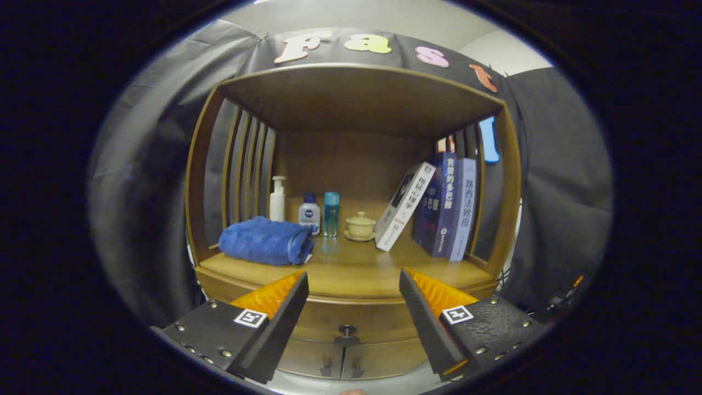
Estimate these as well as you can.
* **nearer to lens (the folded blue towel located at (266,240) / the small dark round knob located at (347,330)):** the small dark round knob
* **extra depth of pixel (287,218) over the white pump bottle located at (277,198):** 91 mm
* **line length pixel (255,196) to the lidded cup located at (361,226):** 298 mm
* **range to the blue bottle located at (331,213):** 480 mm
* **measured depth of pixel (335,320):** 216 mm
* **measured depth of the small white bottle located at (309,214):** 489 mm
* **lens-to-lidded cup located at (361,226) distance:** 458 mm
